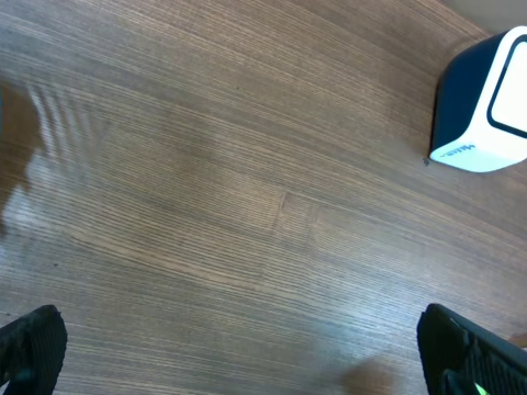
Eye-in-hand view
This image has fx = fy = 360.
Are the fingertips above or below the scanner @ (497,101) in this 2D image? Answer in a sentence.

In the 2D image, the fingertips are below the scanner @ (497,101).

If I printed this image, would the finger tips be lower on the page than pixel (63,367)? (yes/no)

No.

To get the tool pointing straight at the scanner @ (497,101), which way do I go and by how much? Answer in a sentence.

Pointing the fingers straight at the scanner @ (497,101) calls for a shift of 23.7 cm right and 0.9 cm up.

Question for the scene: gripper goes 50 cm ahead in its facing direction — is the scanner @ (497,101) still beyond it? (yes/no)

no

